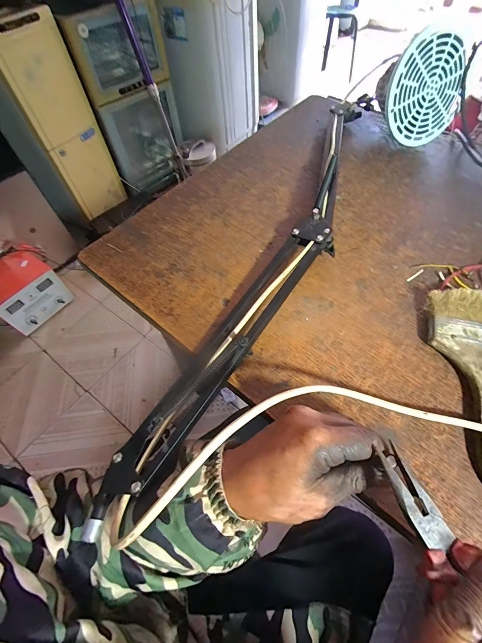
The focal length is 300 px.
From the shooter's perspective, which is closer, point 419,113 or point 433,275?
point 433,275

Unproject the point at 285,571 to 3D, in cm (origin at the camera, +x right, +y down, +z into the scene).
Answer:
(7.0, 39.3, 46.8)

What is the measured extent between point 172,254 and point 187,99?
1.472m

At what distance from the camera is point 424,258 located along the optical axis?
0.396m

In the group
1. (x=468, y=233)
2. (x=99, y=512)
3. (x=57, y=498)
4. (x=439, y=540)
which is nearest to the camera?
(x=439, y=540)

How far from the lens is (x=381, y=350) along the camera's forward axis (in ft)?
1.083

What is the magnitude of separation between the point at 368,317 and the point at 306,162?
0.304m

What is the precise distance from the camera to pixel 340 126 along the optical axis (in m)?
0.503

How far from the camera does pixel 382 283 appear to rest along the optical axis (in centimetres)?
37.6

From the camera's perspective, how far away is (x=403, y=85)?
44.7cm

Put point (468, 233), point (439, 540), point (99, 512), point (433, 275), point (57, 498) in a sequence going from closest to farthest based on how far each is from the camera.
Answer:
point (439, 540), point (99, 512), point (57, 498), point (433, 275), point (468, 233)

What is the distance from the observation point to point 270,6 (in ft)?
5.082

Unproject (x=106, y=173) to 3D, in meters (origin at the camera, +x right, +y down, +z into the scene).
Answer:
(-0.582, -0.643, 1.291)

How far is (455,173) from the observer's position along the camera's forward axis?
1.620 feet

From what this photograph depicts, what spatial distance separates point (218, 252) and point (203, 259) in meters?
0.023

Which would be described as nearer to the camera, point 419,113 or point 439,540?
point 439,540

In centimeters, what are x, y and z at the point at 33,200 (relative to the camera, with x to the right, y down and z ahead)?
(-74.7, -43.6, 107.4)

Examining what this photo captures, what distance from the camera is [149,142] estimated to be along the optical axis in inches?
64.11

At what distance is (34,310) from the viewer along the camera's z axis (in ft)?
3.907

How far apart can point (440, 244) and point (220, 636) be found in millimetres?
600

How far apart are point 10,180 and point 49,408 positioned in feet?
2.580

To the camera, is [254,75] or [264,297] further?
[254,75]

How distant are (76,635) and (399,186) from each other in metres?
0.632
